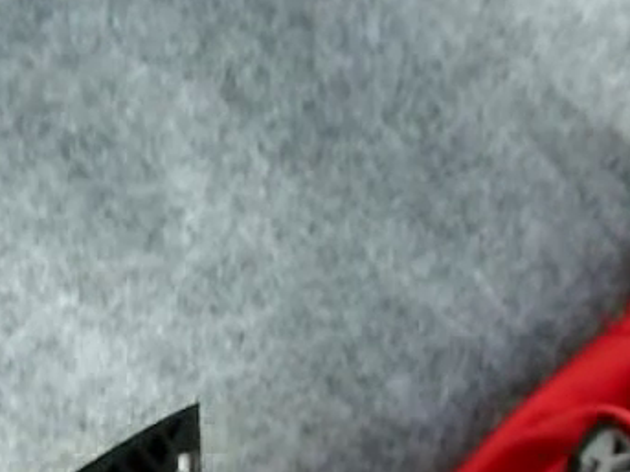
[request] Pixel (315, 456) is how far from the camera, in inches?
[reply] 5.8 in.
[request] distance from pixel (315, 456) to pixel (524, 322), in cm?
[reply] 4.3 cm.
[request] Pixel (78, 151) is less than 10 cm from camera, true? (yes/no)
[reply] No.
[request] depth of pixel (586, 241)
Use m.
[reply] 0.143 m.
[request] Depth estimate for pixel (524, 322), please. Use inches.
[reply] 5.7 in.
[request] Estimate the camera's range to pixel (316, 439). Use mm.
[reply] 146 mm.
